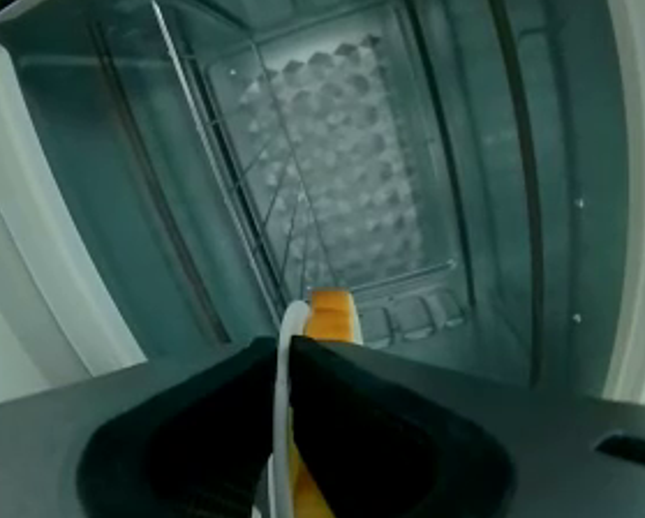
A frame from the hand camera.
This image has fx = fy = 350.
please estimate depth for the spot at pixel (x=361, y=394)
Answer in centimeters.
Maybe 8.1 cm.

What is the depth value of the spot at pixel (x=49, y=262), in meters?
Estimated at 0.108 m.

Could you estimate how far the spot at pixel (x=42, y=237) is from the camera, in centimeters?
It's about 10.4 cm away.

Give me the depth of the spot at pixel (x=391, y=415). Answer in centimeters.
Depth: 7.3 cm.

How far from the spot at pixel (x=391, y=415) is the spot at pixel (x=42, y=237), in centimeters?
Roughly 12.5 cm in a straight line.

